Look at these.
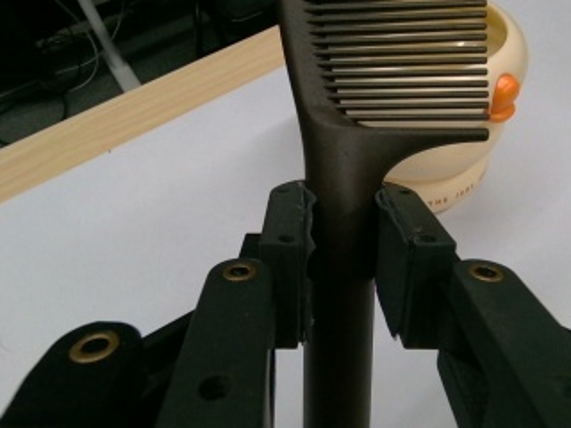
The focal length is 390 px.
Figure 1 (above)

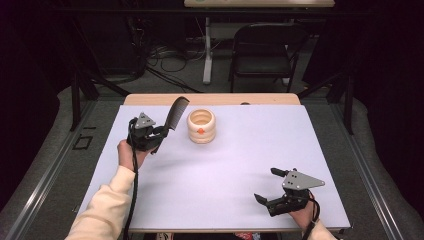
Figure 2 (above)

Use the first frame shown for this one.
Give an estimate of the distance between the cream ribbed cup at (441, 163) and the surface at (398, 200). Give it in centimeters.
About 11.0 cm.
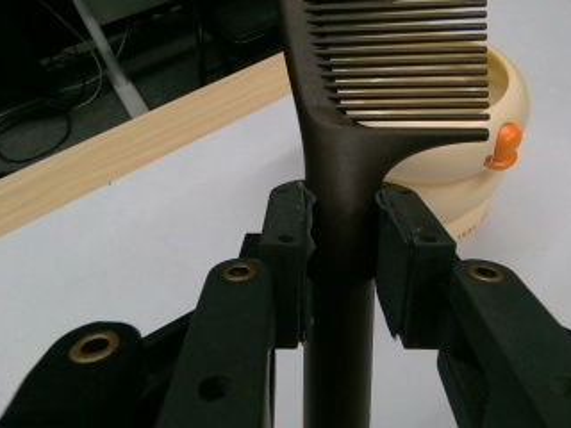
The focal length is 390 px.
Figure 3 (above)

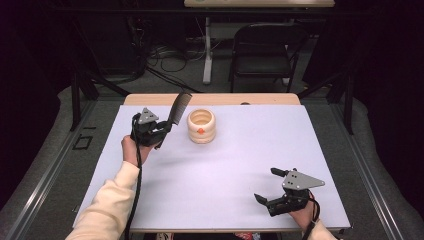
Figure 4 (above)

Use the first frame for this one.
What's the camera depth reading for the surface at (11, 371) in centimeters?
About 21.2 cm.
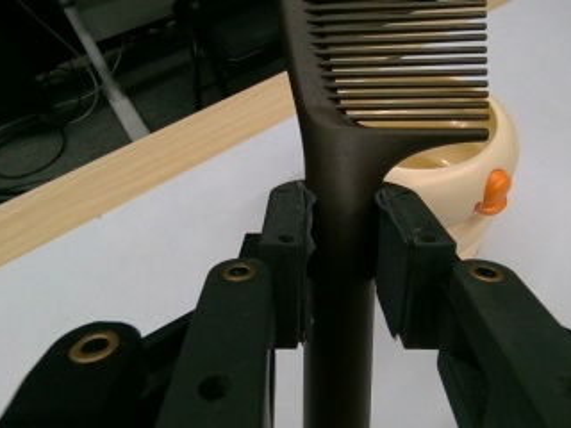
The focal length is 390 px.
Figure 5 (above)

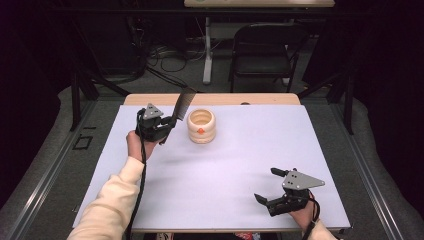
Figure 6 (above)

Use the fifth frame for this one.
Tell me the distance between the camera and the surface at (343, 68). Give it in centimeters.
The camera is 10.6 cm from the surface at (343, 68).
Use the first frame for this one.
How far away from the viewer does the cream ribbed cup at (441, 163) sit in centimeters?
The depth is 19.1 cm.
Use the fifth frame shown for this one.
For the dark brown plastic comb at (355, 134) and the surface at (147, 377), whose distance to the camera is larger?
The dark brown plastic comb at (355, 134) sits farther back.
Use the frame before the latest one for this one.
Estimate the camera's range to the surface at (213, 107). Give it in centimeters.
Depth: 41.9 cm.
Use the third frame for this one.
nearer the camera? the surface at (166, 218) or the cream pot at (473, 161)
The cream pot at (473, 161) is closest.
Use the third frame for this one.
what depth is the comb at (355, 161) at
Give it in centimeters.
That's 9.7 cm.
